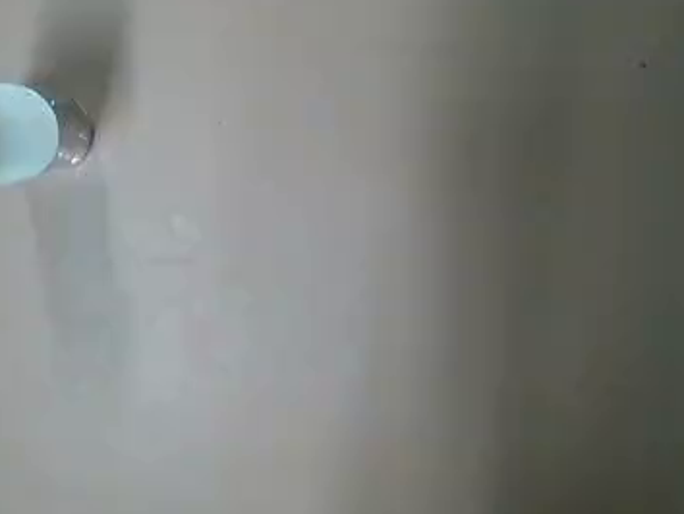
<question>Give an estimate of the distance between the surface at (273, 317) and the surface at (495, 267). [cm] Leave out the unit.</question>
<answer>17.1</answer>
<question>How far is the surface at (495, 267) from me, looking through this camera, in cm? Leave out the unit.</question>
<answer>56.4</answer>
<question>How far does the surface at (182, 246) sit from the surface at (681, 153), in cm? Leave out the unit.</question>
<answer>36.9</answer>
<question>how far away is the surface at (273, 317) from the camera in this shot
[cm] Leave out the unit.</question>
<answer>56.9</answer>
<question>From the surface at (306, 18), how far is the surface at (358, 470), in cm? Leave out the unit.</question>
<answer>34.4</answer>
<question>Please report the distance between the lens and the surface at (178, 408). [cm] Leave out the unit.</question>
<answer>57.9</answer>
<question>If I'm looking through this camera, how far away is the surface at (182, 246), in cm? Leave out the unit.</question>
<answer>55.8</answer>
